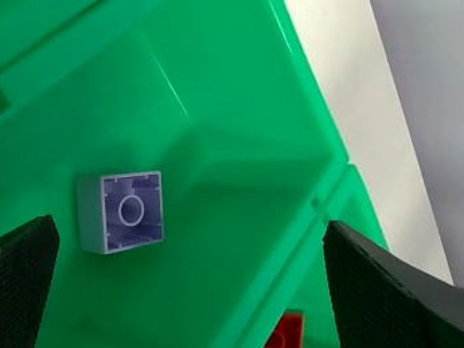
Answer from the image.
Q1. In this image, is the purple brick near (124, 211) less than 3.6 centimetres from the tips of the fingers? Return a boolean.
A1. False

